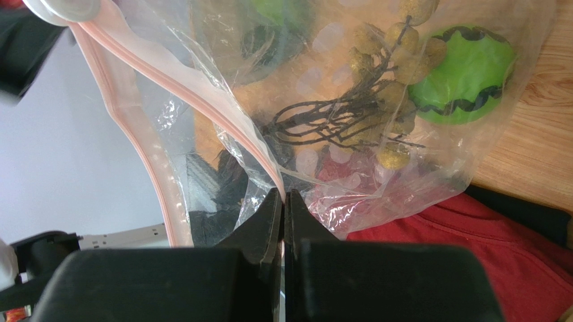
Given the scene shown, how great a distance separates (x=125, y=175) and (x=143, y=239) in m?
0.330

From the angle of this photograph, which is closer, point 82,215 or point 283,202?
point 283,202

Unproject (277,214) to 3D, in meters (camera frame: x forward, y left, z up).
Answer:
(0.105, 0.002, -0.020)

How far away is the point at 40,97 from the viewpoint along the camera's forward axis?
633mm

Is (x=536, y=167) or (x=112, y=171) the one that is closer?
(x=536, y=167)

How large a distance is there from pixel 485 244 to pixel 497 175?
6.8 cm

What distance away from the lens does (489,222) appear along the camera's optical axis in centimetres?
25.8

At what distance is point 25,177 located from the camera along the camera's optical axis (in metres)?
0.683

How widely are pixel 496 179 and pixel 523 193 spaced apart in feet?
0.078

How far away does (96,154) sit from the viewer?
0.755 metres

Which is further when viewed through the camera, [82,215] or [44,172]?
[82,215]

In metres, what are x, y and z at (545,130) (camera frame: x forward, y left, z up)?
(0.243, -0.224, 0.025)

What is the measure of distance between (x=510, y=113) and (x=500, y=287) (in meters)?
0.159

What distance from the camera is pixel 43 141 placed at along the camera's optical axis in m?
0.671

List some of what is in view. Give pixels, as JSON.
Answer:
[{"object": "bag", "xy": [336, 80]}]

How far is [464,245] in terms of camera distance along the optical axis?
281 millimetres

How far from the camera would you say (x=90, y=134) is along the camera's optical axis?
2.381 feet

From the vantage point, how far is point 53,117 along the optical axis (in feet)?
2.173
